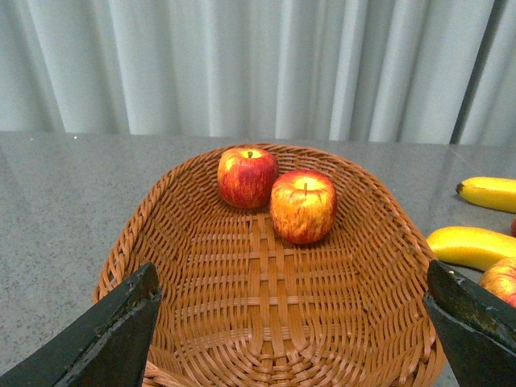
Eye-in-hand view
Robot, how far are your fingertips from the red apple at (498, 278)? About 22.6 cm
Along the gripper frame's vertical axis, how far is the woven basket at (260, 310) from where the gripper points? Down 14.0 cm
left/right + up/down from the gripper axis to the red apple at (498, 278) Right 17.4 cm / down 10.4 cm
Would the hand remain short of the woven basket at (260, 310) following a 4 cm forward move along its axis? Yes
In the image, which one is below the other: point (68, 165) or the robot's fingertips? The robot's fingertips
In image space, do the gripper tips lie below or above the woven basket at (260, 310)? Above
